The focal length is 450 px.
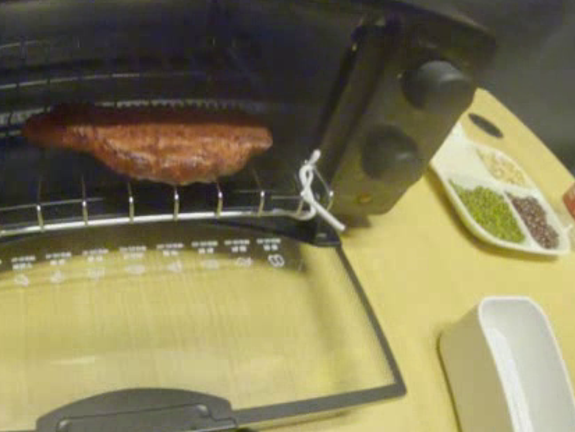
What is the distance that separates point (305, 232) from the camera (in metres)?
0.258

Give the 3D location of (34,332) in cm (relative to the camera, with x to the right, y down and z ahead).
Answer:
(-13.3, 6.7, 20.0)

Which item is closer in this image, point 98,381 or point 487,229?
point 98,381

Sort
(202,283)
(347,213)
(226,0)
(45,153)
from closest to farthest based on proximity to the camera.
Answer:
(226,0)
(45,153)
(202,283)
(347,213)

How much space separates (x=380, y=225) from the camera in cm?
34.2

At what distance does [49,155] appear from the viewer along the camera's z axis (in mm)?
208

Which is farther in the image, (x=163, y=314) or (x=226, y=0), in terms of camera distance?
(x=163, y=314)

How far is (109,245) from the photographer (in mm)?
255

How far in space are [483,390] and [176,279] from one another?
0.195 meters

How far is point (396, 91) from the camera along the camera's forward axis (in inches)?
8.99

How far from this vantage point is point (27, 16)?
5.75 inches

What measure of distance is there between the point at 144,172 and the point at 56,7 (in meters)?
0.100

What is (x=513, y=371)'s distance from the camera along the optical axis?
0.886ft

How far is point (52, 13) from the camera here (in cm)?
15.0

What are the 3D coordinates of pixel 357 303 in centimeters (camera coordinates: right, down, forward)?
(3.9, 5.0, 23.5)

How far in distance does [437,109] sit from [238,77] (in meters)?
0.107

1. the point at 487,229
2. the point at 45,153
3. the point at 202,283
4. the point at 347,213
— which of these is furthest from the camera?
the point at 487,229

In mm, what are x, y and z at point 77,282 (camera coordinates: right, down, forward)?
(-119, 40, 231)

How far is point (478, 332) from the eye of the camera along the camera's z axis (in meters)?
0.236

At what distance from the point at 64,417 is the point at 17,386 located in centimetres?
5.8

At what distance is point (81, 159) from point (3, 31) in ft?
0.302

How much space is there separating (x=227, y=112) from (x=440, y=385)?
217mm

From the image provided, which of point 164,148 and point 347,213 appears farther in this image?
point 347,213
